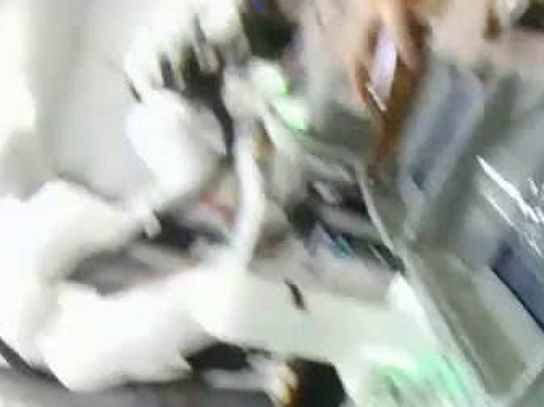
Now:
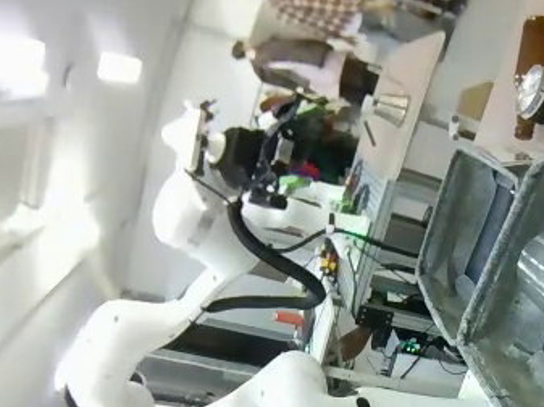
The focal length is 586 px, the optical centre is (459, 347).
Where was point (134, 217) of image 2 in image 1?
[71, 98]
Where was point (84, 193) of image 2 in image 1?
[22, 73]
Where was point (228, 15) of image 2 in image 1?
out of view
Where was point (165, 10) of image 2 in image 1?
out of view
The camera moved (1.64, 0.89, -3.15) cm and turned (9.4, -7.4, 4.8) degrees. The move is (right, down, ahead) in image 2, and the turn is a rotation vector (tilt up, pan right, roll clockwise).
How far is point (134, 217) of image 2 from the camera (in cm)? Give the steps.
Match in image 1: (71, 98)
Lens distortion: too large to triangulate
Depth ≈ 465.3 cm
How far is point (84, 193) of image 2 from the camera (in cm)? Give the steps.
Match in image 1: (22, 73)
Lens distortion: too large to triangulate
Depth ≈ 348.5 cm
